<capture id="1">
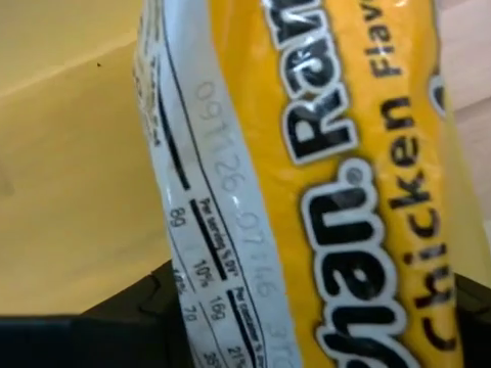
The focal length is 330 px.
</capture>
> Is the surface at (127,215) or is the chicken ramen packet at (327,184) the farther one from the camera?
It would be the surface at (127,215).
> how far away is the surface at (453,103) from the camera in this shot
Approximately 12.8 centimeters.
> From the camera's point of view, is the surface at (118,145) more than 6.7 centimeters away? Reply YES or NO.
YES
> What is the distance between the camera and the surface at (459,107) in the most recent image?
Close to 12.8 centimeters.
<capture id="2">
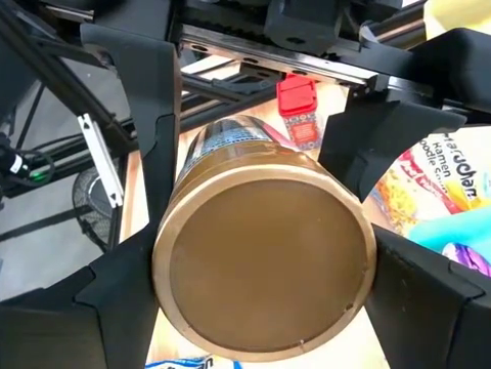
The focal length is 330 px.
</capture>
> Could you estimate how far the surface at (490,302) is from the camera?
The surface at (490,302) sits about 6.0 centimeters away.
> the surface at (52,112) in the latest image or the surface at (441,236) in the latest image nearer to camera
The surface at (441,236) in the latest image is nearer.
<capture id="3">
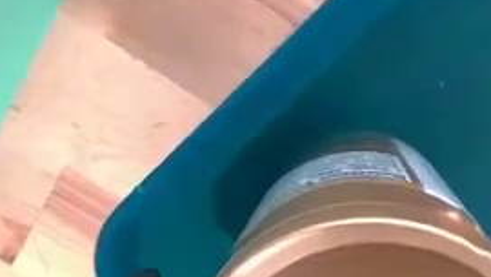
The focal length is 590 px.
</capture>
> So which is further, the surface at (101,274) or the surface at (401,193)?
It's the surface at (101,274).
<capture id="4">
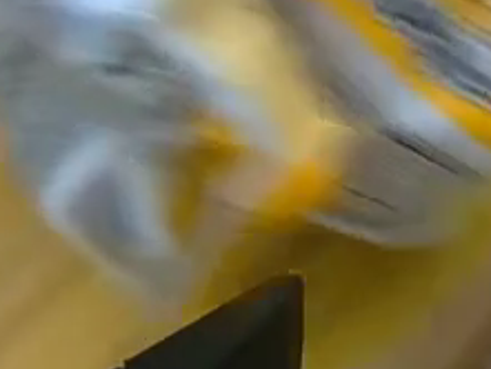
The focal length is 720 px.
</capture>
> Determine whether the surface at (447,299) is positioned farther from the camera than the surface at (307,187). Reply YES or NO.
YES
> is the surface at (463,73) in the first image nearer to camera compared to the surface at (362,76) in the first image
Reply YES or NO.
NO
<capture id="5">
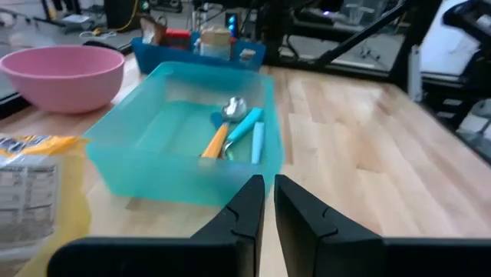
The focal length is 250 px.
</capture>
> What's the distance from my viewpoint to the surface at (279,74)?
64.2 centimeters or so.
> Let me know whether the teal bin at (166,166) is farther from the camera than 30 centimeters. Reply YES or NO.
NO
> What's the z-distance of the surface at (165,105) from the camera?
Estimated at 42.8 centimeters.
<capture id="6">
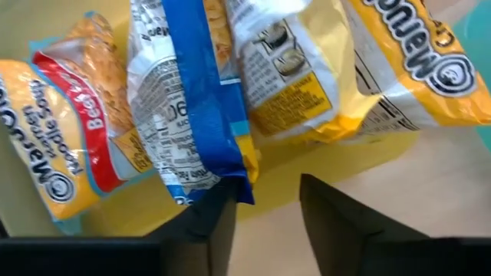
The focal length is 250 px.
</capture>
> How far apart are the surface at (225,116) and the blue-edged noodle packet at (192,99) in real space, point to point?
The distance is about 1.4 centimeters.
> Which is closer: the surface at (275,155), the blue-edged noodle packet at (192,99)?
Should be the blue-edged noodle packet at (192,99).
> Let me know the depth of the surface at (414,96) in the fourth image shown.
The surface at (414,96) in the fourth image shown sits about 13.5 centimeters away.
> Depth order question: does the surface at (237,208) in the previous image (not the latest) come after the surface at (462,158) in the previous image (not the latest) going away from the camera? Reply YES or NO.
NO
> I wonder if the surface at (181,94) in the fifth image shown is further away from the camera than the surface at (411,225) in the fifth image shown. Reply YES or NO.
YES
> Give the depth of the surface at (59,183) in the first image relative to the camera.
The depth is 14.9 centimeters.
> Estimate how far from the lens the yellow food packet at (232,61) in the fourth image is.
It's roughly 13.2 centimeters from the lens.
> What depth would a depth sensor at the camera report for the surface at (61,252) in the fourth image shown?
Somewhere near 25.9 centimeters.
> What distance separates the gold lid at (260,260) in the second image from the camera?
Close to 8.6 centimeters.
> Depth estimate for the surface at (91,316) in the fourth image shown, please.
It's about 25.6 centimeters away.
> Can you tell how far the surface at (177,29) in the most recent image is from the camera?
Depth: 8.8 centimeters.
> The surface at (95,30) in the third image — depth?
About 20.1 centimeters from the camera.
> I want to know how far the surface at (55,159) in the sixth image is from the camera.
Somewhere near 14.9 centimeters.
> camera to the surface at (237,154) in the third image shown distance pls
It's about 19.8 centimeters away.
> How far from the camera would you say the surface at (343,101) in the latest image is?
Approximately 8.6 centimeters.
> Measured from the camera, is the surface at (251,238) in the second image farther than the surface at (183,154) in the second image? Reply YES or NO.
NO
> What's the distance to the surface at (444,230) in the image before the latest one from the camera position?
Somewhere near 26.8 centimeters.
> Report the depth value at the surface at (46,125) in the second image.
That's 249.5 centimeters.
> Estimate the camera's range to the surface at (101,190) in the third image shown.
Close to 20.8 centimeters.
